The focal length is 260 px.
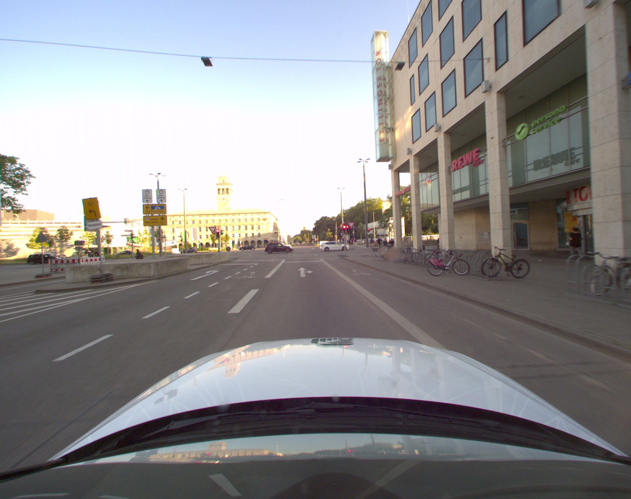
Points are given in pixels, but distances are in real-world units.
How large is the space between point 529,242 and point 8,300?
30.9 m

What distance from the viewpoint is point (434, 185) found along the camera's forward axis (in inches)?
1016

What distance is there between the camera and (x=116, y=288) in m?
10.2

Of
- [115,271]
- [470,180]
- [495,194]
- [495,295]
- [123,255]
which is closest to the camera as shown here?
[495,295]

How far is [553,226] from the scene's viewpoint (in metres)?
20.0

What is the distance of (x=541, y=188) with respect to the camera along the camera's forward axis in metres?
15.1

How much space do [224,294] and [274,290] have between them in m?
1.51

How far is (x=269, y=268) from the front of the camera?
16.8 meters

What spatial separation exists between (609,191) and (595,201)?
495mm

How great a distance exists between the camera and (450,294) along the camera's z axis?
6879 mm

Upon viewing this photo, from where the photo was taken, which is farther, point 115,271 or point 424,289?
point 115,271

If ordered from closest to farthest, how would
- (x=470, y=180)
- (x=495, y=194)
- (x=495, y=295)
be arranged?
(x=495, y=295) < (x=495, y=194) < (x=470, y=180)

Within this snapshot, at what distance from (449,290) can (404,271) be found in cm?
473

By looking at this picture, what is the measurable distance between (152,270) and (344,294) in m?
9.72

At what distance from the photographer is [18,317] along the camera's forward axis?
20.6 ft

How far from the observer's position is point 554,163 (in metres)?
13.4

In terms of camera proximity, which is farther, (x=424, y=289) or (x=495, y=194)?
(x=495, y=194)

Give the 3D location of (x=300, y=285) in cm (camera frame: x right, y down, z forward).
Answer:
(-53, 127, 939)

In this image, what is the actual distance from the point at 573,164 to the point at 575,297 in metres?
11.0

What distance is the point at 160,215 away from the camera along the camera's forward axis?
17.8 m

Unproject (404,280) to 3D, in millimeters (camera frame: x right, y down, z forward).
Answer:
(3540, 1191, 10095)

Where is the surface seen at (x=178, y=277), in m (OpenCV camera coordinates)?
(-6.51, 1.32, 12.75)

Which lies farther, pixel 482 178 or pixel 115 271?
pixel 482 178
